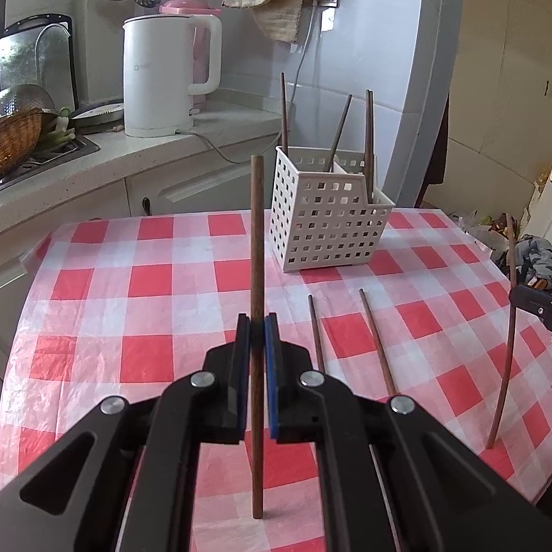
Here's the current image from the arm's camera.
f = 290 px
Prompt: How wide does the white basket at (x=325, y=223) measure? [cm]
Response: Best guess: 15.9 cm.

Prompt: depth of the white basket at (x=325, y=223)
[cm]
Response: Approximately 35.4 cm.

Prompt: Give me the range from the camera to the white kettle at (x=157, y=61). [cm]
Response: 43.3 cm or so.

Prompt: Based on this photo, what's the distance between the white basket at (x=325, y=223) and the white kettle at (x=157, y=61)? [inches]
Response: The distance is about 16.6 in.

